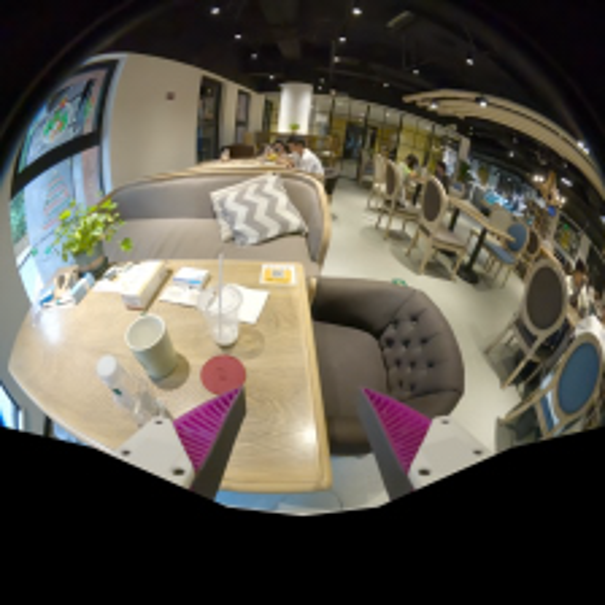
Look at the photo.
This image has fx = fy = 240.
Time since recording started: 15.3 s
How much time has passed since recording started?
15.3 s
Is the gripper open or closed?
It's open.
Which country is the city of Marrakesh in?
Marrakesh is in Morocco.
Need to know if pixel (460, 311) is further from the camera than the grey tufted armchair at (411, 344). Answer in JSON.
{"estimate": true}
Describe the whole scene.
This is a café or restaurant seen through a wide fisheye lens, with a gripper reaching in at the bottom. A wooden table in front holds a cup, a bottle, a clear container with a straw, a red disc and some papers, with a green plant near the window. Around it are a grey sofa and a tufted armchair, and people sit at other tables farther back.
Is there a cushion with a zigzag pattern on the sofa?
Yes, a grey and white zigzag cushion is resting on the sofa.
